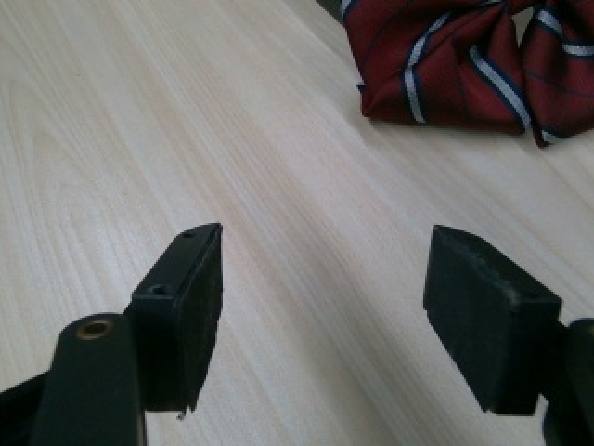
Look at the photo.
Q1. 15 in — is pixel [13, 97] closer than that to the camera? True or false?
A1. true

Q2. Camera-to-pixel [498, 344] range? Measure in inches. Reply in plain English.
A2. The photo places pixel [498, 344] at a depth of 2.9 in.

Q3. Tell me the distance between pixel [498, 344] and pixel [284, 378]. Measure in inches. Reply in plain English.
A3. The segment joining pixel [498, 344] and pixel [284, 378] has a length of 3.7 in.

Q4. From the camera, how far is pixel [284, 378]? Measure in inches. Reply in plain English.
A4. Along the camera's viewing axis, pixel [284, 378] is 5.9 in out.

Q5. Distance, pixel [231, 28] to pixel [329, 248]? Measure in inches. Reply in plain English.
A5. The estimated distance from pixel [329, 248] to pixel [231, 28] is 5.1 in.

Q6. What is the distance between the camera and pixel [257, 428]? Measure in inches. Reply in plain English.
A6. The z-distance from the camera to pixel [257, 428] is 5.7 in.

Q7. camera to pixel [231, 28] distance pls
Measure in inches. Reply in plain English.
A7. By my estimate, pixel [231, 28] is 8.3 in from the camera.

